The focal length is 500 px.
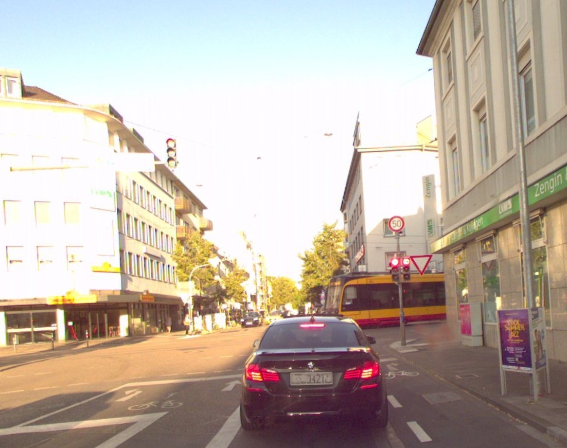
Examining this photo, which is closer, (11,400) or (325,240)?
(11,400)

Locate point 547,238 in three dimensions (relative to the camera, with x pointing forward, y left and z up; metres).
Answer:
(10.43, -5.67, -0.30)

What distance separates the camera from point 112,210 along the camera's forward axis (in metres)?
38.3

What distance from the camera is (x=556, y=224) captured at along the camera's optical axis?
1000cm

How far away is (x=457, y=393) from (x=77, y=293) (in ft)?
107

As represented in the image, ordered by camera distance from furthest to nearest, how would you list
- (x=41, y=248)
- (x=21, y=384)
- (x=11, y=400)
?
(x=41, y=248), (x=21, y=384), (x=11, y=400)

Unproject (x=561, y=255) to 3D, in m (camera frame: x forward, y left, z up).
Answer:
(9.84, -5.66, -0.62)

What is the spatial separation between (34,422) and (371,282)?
2472cm

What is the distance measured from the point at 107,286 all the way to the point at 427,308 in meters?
22.7

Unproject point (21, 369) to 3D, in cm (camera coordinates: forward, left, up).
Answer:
(1711, 893, -493)

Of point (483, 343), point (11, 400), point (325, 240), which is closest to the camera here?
point (11, 400)

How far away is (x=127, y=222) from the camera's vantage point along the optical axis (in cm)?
4167

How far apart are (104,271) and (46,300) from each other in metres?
4.55

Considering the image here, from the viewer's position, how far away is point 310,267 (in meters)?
49.6

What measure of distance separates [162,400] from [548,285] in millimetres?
8197

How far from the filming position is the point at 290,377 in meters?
5.21

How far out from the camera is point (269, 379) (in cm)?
554

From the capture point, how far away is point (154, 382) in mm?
11105

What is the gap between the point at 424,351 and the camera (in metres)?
14.2

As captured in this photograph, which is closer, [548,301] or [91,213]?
[548,301]

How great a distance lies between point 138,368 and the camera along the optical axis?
14.4 meters

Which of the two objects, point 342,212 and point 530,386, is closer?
point 530,386

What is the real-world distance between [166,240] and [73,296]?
18.0 metres
